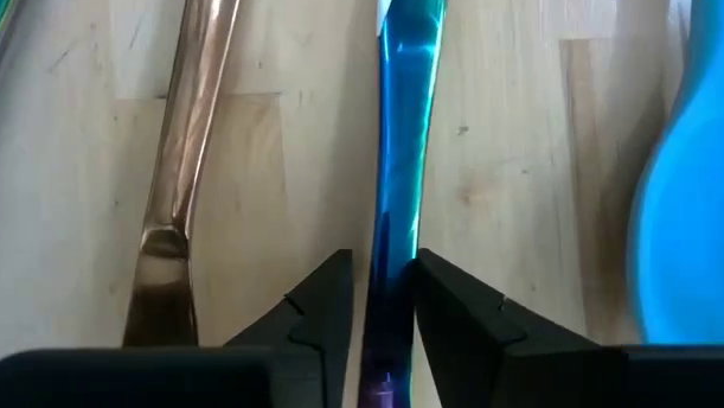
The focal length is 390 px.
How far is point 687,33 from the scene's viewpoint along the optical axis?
0.411ft

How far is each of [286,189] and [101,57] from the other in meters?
0.059

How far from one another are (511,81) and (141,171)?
107 mm

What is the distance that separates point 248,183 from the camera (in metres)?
0.104

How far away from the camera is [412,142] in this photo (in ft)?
0.323

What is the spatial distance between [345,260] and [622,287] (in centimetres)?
8.9

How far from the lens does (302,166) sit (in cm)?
10.6

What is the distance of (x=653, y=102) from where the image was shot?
123 millimetres

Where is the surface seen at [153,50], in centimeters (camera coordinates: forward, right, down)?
(10.1, -5.5, -4.1)

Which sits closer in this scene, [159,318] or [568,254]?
[159,318]

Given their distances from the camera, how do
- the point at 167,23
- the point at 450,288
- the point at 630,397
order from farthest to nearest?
1. the point at 167,23
2. the point at 450,288
3. the point at 630,397

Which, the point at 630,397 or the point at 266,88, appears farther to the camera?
the point at 266,88

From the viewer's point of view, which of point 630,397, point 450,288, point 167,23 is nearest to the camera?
point 630,397

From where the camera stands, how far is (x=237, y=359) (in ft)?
0.116

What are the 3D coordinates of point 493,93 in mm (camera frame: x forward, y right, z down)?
(115, 39, -33)

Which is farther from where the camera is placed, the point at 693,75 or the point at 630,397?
the point at 693,75

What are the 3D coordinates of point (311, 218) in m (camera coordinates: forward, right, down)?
(0.107, -0.014, 0.004)

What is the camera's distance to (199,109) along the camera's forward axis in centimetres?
9.9

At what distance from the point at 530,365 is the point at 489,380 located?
13mm

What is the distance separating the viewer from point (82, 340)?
0.097 metres

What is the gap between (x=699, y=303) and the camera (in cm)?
11.7

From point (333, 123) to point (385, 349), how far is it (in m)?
0.061

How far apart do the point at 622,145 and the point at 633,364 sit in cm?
10.7
